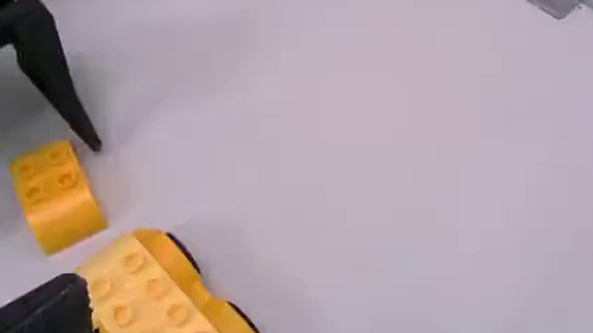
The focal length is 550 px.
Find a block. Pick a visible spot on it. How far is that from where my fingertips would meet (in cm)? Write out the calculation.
Where the fingertips would meet: at (352, 301), depth ≈ 9.5 cm
Block: at (61, 210), depth ≈ 27.1 cm
Forward = object depth - fingertip depth = 27.1 - 9.5 = 17.6 cm
Right of the fingertips ≈ -14.4 cm
Down from the fingertips ≈ 1.9 cm
Distance = √(forward² + right² + down²) = √(17.6² + (-14.4)² + 1.9²) = 22.8 cm
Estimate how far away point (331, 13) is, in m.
0.398
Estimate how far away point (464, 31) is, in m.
0.398
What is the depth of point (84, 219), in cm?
27.7
